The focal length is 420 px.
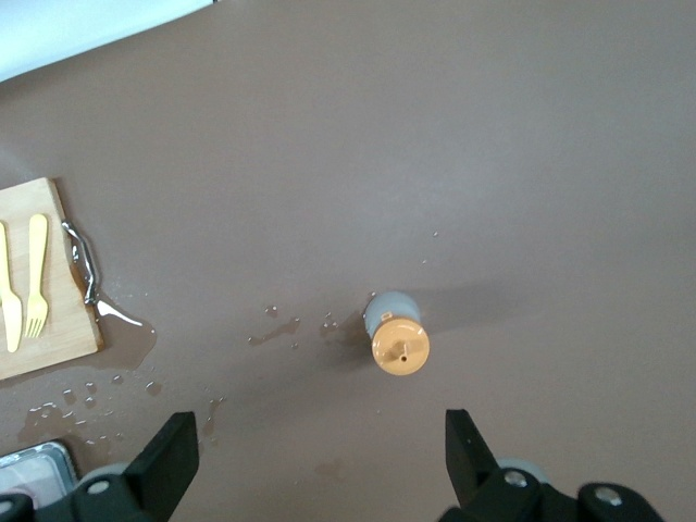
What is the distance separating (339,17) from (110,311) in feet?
1.61

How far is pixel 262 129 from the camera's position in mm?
546

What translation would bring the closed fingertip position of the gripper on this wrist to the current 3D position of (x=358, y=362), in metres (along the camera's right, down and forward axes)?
(0.021, 0.071, 0.388)

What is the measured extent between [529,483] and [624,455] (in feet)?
1.89

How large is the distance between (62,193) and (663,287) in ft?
2.61

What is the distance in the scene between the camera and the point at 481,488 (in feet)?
0.34

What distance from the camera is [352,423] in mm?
556

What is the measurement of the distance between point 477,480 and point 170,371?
536 millimetres

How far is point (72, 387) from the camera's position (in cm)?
57.1

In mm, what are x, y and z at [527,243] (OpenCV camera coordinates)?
(227, -25, 536)

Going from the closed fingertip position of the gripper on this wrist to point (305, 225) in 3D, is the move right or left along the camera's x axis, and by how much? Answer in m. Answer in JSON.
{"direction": "left", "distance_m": 0.048}

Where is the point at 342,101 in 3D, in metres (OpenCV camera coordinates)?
(-0.011, -0.207, 0.540)

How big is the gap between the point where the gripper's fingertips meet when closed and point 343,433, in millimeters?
427

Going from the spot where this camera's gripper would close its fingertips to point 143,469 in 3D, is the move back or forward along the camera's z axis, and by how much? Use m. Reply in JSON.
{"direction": "back", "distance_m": 0.051}

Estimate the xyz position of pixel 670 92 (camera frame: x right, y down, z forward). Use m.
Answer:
(0.400, -0.212, 0.521)

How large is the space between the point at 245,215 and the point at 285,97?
0.532ft

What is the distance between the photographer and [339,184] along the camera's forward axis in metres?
0.54

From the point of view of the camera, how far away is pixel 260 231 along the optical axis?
21.69 inches

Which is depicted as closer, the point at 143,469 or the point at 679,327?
the point at 143,469

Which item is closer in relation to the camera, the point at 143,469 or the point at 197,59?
the point at 143,469

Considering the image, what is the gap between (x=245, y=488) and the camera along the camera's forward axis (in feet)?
1.86

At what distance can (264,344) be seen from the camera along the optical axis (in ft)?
1.83

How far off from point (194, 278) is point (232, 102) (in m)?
0.24

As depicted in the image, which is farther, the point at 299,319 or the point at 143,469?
the point at 299,319

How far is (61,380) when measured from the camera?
1.875 ft
